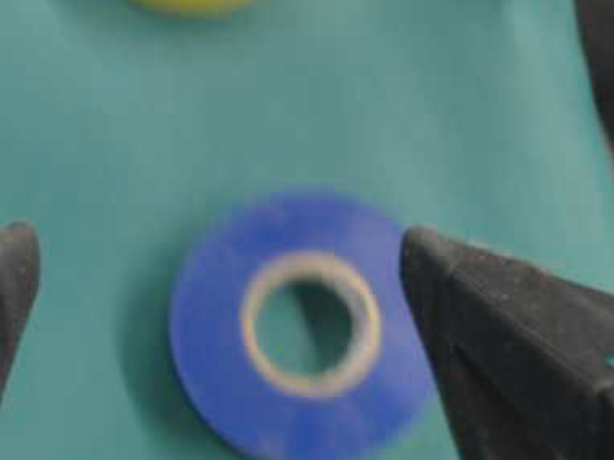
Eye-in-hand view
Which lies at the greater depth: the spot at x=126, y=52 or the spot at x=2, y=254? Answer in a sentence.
The spot at x=126, y=52 sits farther back.

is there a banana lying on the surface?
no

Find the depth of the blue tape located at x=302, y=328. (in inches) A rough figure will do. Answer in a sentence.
Its depth is about 12 inches.

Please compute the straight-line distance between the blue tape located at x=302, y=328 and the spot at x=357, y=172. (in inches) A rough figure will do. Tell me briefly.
2 inches or so.

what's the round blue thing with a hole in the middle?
a roll of tape

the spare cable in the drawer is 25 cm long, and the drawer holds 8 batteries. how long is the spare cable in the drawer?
25 cm

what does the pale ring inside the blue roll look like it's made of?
it looks like cardboard.

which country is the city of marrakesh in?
morocco

